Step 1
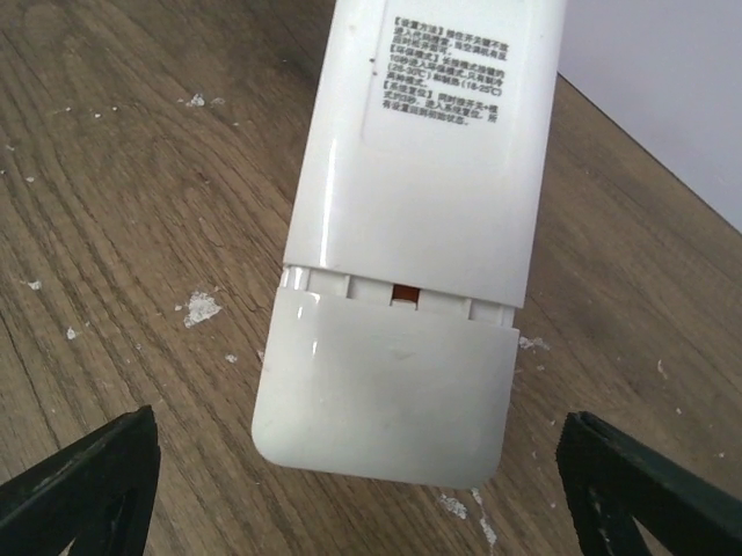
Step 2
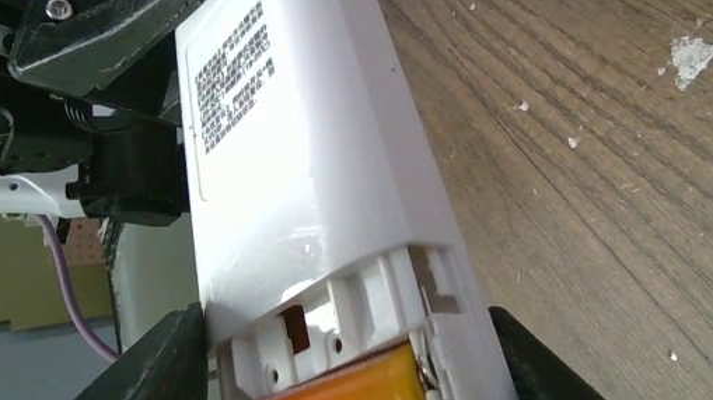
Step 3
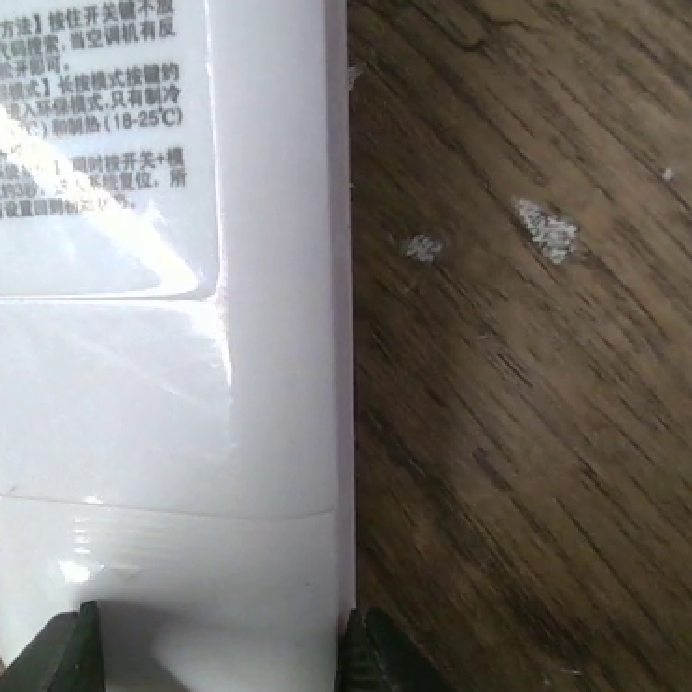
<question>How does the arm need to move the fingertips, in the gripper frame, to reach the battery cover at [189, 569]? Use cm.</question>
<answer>left by 0.8, up by 1.5, back by 0.1</answer>
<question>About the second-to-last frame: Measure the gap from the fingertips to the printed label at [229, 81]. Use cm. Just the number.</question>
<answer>5.4</answer>
